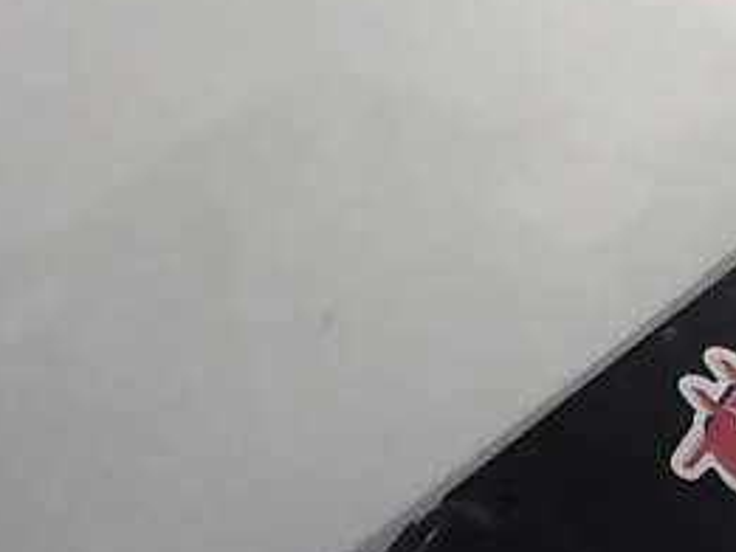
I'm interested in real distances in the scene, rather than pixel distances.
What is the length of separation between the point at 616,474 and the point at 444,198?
85 mm

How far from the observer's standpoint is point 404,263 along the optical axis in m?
0.277

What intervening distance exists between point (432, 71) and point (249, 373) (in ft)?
0.296

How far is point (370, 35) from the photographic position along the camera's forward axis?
1.007 feet

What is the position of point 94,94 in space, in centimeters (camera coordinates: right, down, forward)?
(-5.7, -3.9, 28.5)

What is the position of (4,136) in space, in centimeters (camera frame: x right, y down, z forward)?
(-7.2, -2.9, 27.5)

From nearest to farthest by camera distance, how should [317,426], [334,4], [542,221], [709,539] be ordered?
[709,539], [317,426], [542,221], [334,4]

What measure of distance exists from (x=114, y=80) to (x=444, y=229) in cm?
7.8

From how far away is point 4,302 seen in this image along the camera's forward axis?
0.257 m

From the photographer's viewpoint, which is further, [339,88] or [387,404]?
[339,88]

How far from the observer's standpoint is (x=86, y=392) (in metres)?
0.251

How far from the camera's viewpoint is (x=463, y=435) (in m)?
0.259

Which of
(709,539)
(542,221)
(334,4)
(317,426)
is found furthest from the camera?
(334,4)

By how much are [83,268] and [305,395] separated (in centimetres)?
5.0

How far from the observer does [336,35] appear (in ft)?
1.001

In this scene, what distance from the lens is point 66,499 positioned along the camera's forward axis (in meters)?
0.240

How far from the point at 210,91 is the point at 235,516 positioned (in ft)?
0.319

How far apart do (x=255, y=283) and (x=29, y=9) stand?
0.269ft

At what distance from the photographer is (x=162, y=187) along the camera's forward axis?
0.905ft

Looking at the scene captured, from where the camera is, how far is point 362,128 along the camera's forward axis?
29.3 centimetres

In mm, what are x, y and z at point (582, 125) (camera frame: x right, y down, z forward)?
(51, -36, 305)

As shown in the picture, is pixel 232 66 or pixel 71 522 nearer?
pixel 71 522

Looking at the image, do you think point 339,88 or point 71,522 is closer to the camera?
point 71,522
